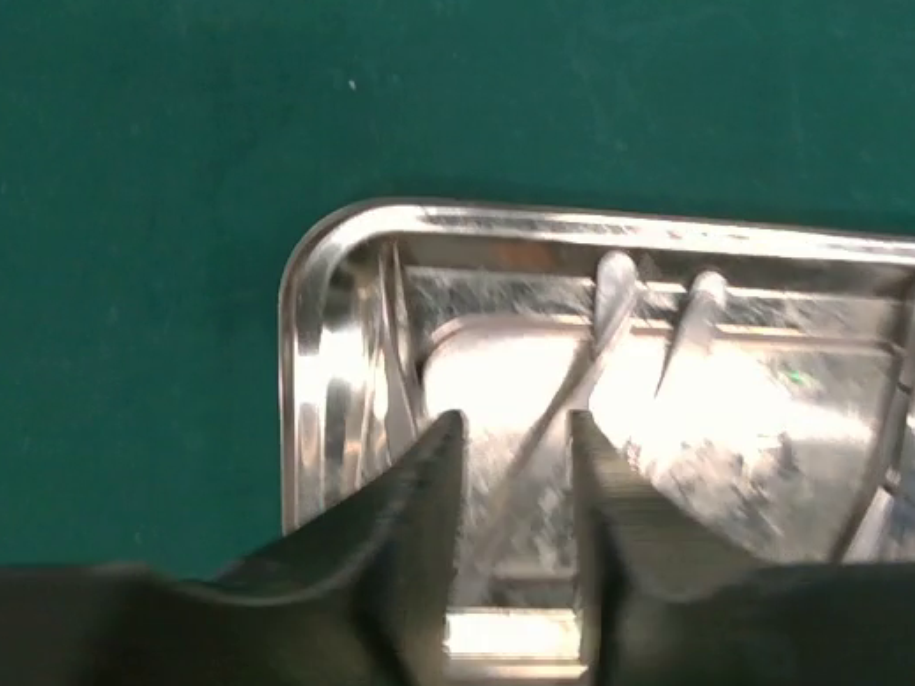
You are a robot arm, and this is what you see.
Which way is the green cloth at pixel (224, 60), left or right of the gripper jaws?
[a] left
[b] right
[a] left
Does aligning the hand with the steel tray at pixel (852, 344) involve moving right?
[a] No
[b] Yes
[b] Yes
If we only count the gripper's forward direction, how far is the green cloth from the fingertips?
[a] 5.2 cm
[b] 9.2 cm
[b] 9.2 cm
